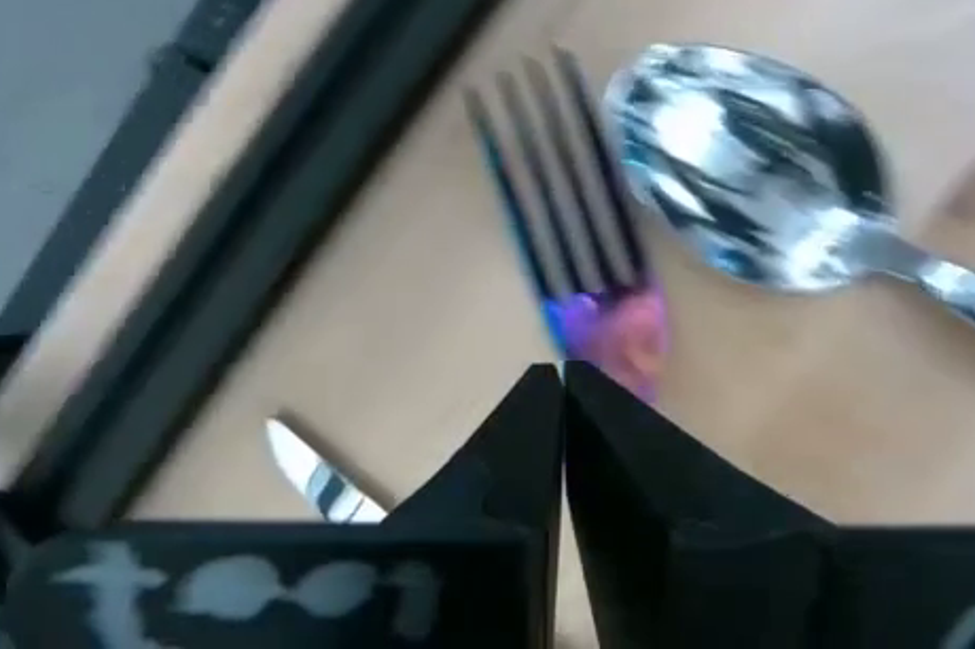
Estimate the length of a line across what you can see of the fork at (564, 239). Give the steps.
True span ≈ 2.3 cm
Edges: (522, 255), (628, 216)
Apparent span = sqrt((628 - 522)^2 + (255 - 216)^2) = 113 px
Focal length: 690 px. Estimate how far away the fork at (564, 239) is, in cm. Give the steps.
Depth = focal length * true span / apparent span = 690 * 2.3 / 113 = 14.0 cm
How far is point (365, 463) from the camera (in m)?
0.152
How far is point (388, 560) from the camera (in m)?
0.035
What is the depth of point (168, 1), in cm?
114.4
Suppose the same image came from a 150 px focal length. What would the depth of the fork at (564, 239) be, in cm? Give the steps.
Depth = focal length * true span / apparent span = 150 * 2.3 / 113 = 3.1 cm
